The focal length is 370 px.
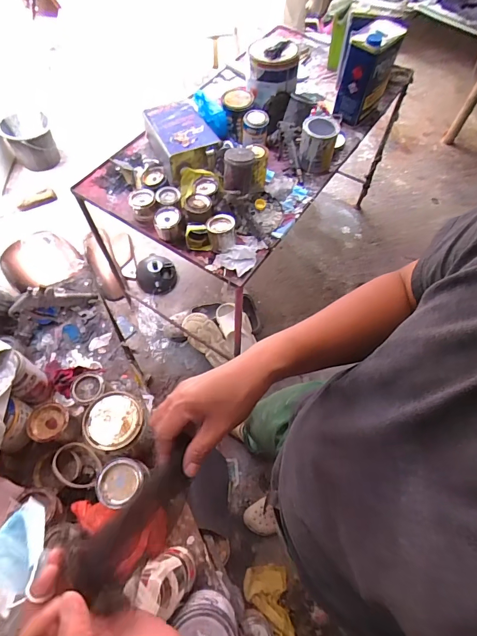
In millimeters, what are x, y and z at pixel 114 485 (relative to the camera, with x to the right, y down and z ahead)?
(-198, 267, 589)

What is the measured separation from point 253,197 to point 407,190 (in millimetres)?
1510

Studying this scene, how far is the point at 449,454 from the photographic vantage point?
25.5 centimetres

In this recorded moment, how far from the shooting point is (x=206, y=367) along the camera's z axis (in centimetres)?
167.0

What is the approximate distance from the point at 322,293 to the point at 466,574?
165.2 cm

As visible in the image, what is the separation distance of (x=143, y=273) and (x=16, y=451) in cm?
117.4

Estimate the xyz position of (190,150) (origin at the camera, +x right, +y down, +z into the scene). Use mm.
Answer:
(-137, -481, 1058)

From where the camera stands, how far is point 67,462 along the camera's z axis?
2.336 ft

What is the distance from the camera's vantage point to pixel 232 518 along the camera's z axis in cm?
132.2

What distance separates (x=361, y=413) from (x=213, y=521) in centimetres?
115.2

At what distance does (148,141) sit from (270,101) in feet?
1.35

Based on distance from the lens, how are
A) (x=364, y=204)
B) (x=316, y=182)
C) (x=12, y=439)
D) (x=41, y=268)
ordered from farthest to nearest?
(x=364, y=204) > (x=41, y=268) > (x=316, y=182) > (x=12, y=439)

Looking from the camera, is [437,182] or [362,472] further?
[437,182]

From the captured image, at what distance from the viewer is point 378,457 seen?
31.5 centimetres

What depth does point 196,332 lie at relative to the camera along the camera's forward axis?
1557 millimetres

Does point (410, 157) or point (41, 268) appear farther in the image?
point (410, 157)

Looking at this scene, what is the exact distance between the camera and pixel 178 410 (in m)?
0.37

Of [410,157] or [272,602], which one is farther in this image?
[410,157]

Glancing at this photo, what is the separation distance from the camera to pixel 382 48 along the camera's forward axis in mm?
1129

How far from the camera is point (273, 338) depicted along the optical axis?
430 millimetres

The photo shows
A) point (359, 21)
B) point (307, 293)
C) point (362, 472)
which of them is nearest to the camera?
point (362, 472)

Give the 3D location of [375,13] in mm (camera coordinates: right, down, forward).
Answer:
(475, -1059, 1283)

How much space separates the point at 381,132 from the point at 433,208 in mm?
665
